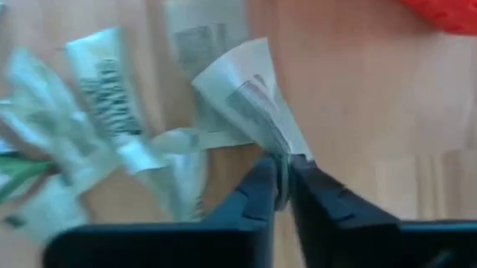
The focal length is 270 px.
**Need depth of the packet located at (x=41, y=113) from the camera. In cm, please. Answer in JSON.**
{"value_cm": 11.4}

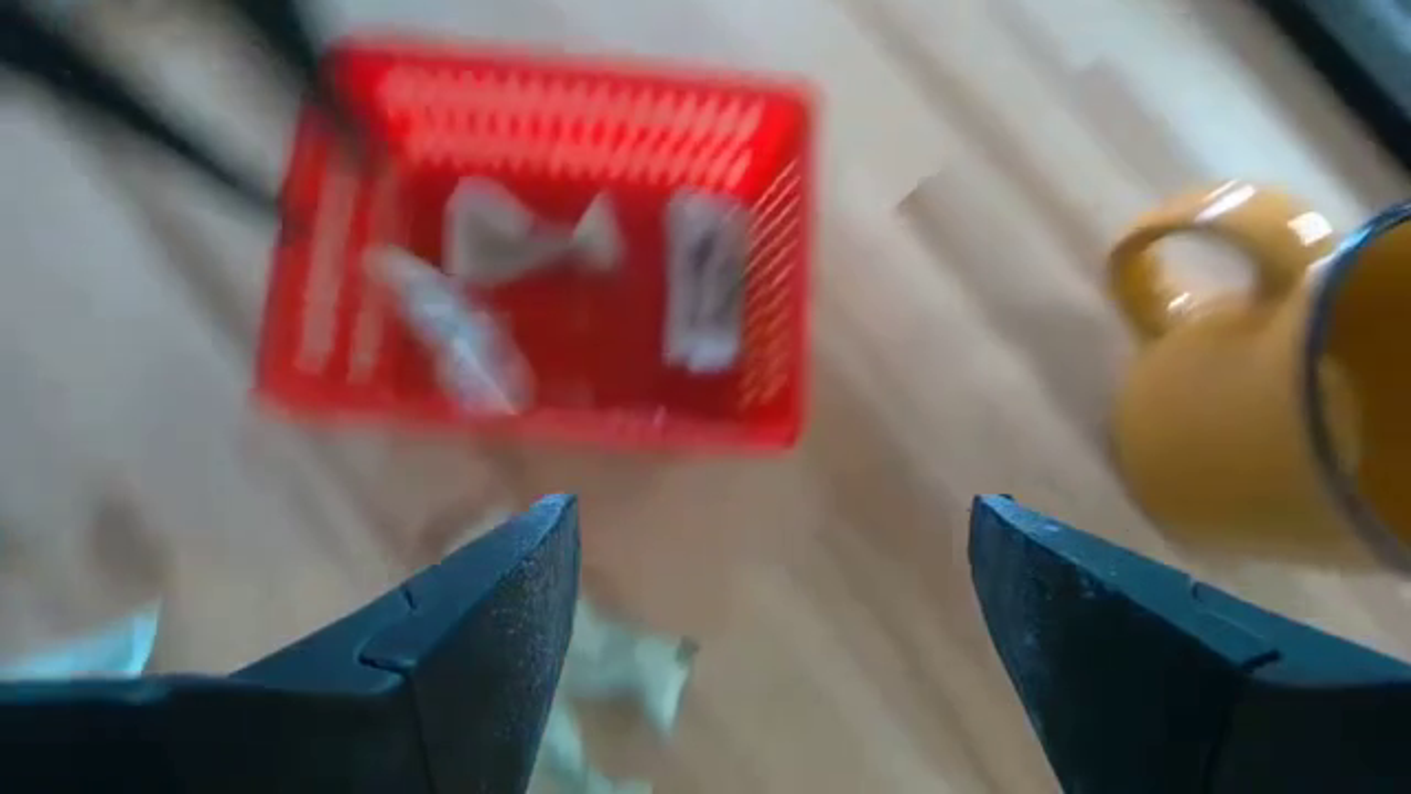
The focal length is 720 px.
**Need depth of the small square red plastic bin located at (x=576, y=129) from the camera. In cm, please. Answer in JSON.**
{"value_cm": 23.8}

